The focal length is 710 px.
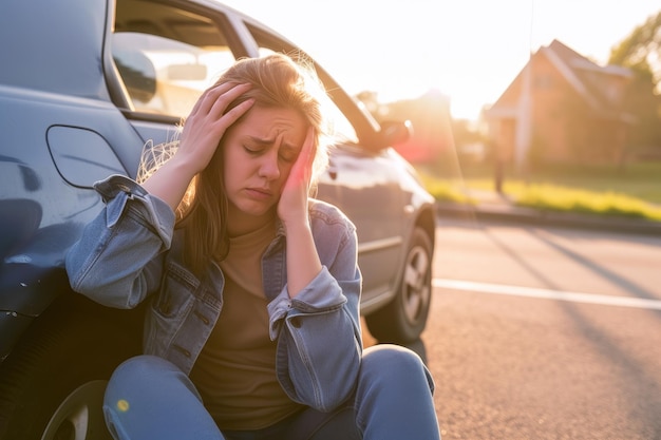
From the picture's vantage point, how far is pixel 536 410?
3.27 metres

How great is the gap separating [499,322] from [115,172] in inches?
140

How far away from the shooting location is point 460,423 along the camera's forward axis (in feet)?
10.2

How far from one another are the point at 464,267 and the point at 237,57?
469 centimetres

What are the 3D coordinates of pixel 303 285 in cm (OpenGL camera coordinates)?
(-7, -17, -185)

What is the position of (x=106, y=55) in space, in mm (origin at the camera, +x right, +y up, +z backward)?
(-669, 491, -2115)

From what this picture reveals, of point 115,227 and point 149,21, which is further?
point 149,21

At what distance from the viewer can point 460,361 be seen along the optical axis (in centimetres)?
402

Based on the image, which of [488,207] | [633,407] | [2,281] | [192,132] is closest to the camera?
[2,281]

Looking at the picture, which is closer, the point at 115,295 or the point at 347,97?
the point at 115,295

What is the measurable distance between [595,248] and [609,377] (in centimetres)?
576

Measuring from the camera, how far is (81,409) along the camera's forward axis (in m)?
1.83

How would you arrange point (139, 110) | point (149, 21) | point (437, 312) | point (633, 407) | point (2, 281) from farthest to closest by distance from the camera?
1. point (437, 312)
2. point (633, 407)
3. point (149, 21)
4. point (139, 110)
5. point (2, 281)

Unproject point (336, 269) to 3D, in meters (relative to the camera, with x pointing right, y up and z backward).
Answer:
(0.02, -0.14, -2.04)

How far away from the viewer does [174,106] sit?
2711 millimetres

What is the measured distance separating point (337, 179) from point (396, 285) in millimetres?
1019

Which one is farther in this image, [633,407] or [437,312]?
[437,312]

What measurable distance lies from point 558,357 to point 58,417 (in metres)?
3.16

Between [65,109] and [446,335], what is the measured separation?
3.22 m

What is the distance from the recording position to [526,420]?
3.15 m

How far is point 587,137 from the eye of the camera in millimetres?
35281

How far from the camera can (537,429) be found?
3.05 meters

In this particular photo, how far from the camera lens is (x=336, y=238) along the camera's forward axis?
2045mm
